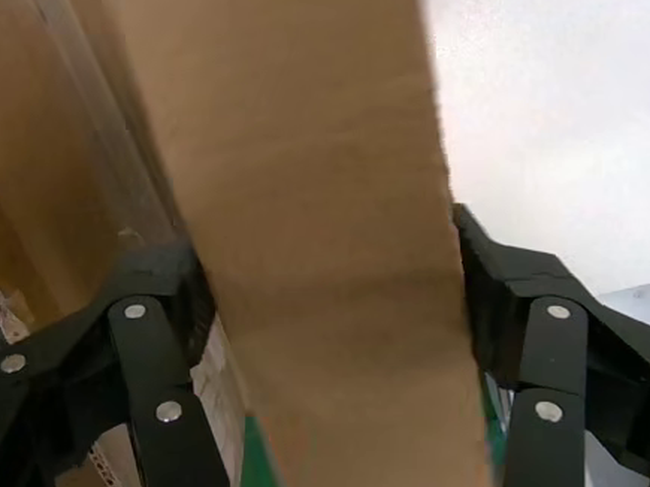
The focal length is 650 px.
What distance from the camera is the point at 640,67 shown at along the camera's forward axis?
1.192ft

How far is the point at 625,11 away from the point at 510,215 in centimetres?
13.5

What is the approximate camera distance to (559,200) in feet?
1.359

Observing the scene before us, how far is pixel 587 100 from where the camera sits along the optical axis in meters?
0.374

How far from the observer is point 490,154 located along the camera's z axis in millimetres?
393

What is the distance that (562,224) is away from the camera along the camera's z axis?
0.425 m

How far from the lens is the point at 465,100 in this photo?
37.3cm

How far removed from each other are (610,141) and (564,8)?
8.8 centimetres

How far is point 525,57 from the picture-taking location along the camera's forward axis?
35.9cm

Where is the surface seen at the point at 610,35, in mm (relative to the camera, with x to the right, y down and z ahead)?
(152, -112, 352)

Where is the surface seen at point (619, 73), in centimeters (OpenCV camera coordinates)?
(16.2, -9.4, 36.5)

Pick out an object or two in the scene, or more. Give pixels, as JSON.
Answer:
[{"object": "small box", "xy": [322, 202]}]

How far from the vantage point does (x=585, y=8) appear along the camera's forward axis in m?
0.343
